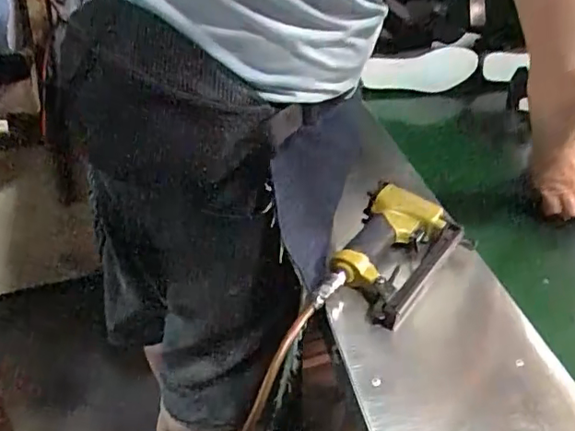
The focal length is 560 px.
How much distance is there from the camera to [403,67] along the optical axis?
114.0 centimetres

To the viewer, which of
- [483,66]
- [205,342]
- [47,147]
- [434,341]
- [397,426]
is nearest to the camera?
[397,426]

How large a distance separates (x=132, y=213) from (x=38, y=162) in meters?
0.46

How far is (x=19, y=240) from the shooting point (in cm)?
124.7

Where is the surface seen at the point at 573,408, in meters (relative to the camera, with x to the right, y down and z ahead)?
(0.272, 0.183, 0.530)

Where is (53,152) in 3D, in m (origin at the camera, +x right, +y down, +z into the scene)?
(-0.449, -0.121, 1.072)

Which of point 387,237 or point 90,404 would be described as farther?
point 90,404

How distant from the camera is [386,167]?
0.88m

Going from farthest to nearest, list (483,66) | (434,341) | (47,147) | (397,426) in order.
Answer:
1. (483,66)
2. (47,147)
3. (434,341)
4. (397,426)

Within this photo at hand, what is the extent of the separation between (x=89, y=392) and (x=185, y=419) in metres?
0.37

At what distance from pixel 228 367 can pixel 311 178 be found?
0.35 metres

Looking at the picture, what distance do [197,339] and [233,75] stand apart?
0.43 m

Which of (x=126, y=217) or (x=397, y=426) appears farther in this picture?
(x=126, y=217)

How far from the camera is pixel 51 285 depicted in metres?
1.35

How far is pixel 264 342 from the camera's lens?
2.557 feet

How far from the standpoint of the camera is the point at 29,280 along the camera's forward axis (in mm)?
1325

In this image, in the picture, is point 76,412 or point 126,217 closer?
point 126,217

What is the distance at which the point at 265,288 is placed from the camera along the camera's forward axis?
735mm

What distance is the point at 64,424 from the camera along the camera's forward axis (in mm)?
1137

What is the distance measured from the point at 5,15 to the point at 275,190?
0.73 m

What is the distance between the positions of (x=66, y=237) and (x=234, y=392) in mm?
616

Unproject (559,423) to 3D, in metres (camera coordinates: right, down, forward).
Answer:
(0.252, 0.192, 0.516)

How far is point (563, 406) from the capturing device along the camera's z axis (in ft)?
1.74
